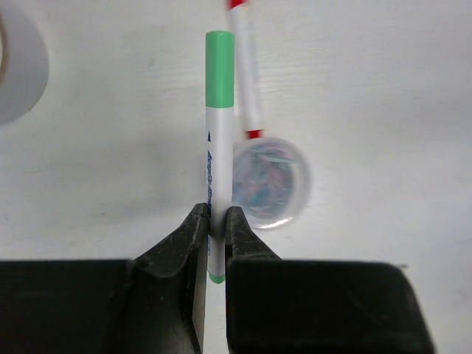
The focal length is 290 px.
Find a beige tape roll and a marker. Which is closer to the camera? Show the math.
Beige tape roll: at (25, 63), depth ≈ 18.9 cm
Marker: at (220, 40), depth ≈ 11.3 cm
Depths: 11.3 < 18.9
Closer to the camera: marker
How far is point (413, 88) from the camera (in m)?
0.242
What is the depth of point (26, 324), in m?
0.030
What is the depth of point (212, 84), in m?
0.120
